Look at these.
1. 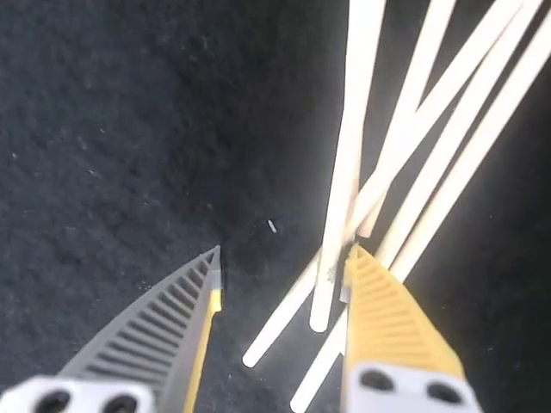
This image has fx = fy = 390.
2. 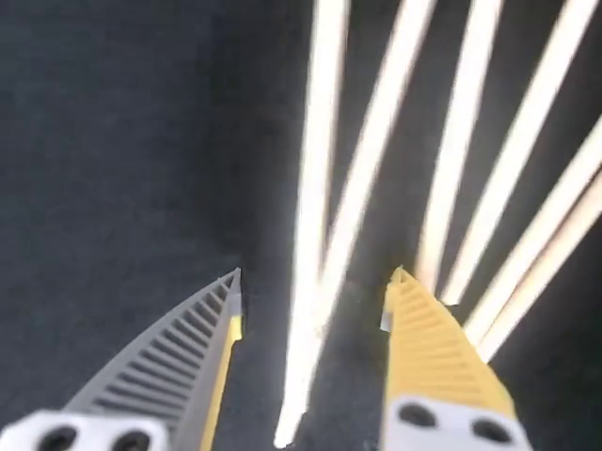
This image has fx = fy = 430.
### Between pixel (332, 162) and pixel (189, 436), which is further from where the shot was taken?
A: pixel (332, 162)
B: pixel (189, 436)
A: pixel (332, 162)

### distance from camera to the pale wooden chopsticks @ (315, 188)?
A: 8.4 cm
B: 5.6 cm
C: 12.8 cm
C: 12.8 cm

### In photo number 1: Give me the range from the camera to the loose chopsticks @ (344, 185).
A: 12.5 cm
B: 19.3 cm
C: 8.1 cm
A: 12.5 cm

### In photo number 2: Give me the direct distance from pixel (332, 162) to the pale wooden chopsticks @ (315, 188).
0.9 cm.

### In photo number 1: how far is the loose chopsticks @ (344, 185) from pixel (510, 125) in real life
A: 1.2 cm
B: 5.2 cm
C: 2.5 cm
B: 5.2 cm

